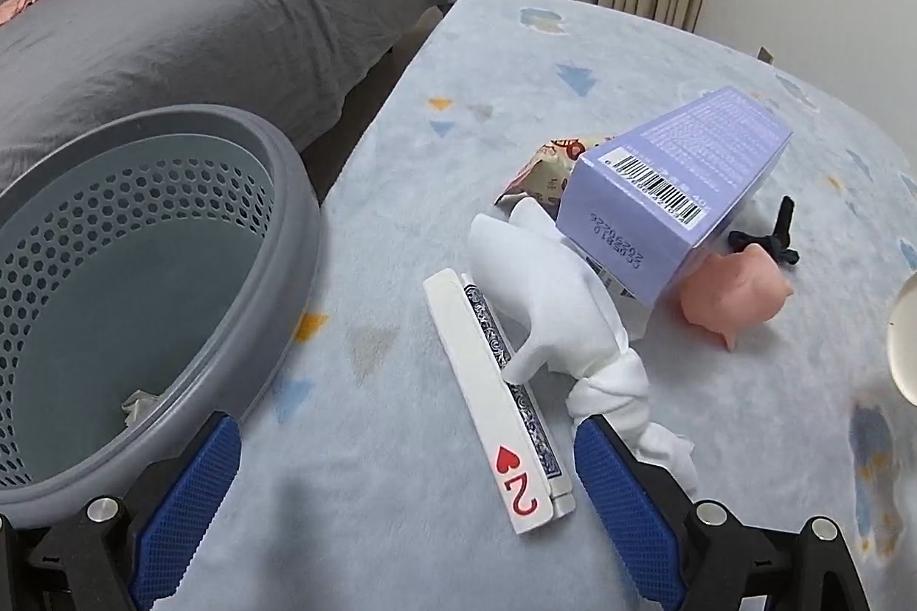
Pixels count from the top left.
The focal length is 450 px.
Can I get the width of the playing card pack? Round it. 2cm.
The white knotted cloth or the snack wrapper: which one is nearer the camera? The white knotted cloth.
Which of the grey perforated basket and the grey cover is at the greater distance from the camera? The grey cover.
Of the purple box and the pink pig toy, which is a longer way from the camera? The pink pig toy.
